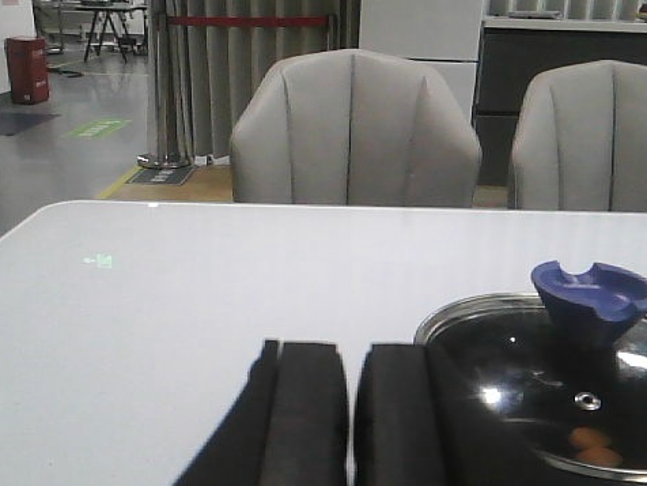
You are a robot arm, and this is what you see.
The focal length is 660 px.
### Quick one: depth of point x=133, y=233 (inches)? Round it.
31 inches.

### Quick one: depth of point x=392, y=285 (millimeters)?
Somewhere near 665 millimeters.

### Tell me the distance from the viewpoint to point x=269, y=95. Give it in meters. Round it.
Maybe 1.28 meters.

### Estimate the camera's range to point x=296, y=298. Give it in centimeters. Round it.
Point x=296, y=298 sits about 63 centimeters away.

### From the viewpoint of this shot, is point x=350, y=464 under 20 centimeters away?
yes

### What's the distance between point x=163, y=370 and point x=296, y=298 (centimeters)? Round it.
~16 centimeters

